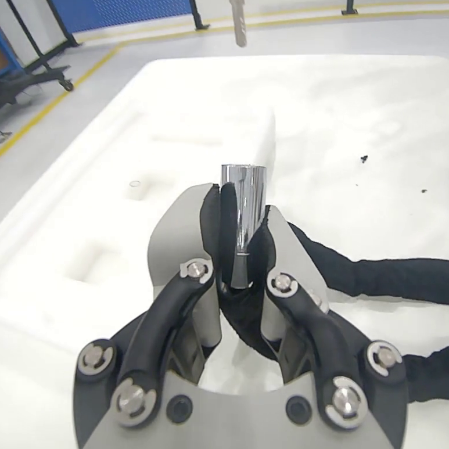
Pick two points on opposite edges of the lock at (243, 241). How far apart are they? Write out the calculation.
Real size ≈ 5.0 cm
Edge pixels: (243, 164), (243, 286)
Size in pixels = 286 − 164 = 122 px
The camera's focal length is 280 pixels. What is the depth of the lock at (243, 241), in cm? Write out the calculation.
Distance from the camera = focal length × real size ÷ size in pixels = 280 × 5.0 ÷ 122 = 11.5 cm
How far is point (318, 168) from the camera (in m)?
0.33
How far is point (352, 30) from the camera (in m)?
2.20
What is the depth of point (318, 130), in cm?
37.5
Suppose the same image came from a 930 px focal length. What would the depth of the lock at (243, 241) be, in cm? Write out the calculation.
Distance from the camera = focal length × real size ÷ size in pixels = 930 × 5.0 ÷ 122 = 38.1 cm
